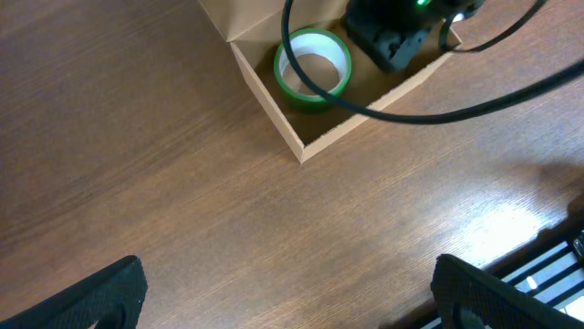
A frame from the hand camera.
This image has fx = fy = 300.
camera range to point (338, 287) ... 14.2 in.
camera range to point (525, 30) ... 15.5 in.
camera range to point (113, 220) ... 14.8 in.
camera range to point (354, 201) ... 14.7 in.
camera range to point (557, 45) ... 15.4 in.
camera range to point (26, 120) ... 15.5 in.
